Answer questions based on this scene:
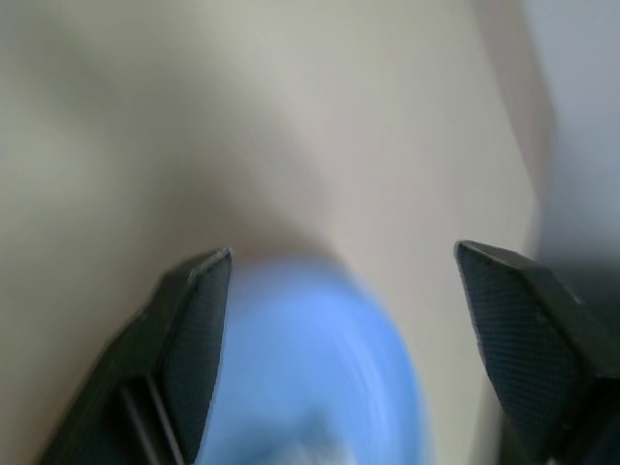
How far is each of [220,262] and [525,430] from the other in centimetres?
7.3

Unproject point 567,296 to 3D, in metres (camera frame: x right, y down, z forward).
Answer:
(0.047, 0.012, 0.068)

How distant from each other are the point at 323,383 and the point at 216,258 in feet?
0.420

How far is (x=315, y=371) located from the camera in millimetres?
191

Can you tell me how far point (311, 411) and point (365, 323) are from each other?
0.185ft

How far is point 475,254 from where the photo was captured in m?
0.094

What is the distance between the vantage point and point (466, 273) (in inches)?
3.89

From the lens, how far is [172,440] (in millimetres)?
65

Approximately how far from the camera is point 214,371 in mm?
87

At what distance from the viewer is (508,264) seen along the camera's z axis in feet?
0.258

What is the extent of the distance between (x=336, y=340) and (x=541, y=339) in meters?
0.144

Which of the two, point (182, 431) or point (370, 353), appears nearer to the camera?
point (182, 431)

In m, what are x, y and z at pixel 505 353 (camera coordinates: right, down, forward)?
(0.042, 0.025, 0.079)

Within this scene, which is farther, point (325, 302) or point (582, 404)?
point (325, 302)

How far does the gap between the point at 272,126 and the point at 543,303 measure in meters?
0.159

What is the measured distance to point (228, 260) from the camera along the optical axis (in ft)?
0.326

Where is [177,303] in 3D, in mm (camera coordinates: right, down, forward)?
(-23, 13, 69)

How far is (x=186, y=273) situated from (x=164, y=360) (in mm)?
21

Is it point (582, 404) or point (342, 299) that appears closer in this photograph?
point (582, 404)

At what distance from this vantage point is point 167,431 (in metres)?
0.063

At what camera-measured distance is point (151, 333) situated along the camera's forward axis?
2.50 inches
